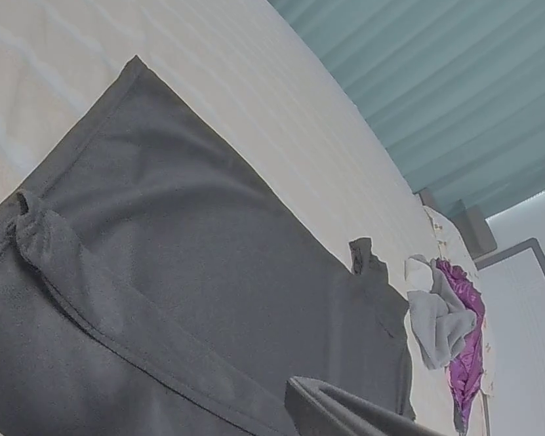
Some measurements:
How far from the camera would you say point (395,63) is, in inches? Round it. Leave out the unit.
64
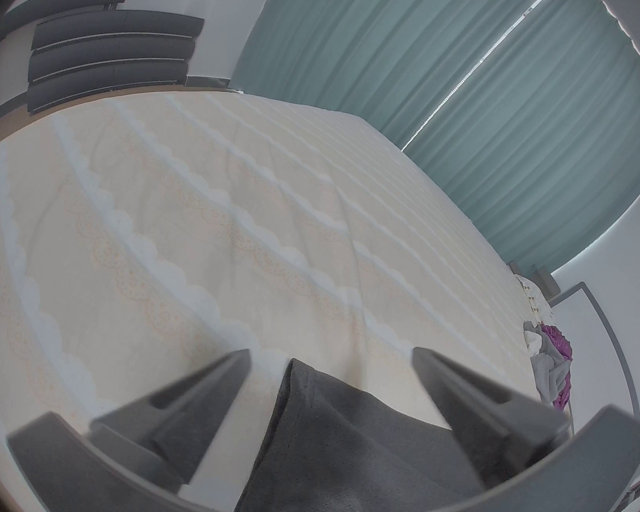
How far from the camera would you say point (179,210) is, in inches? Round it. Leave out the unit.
5
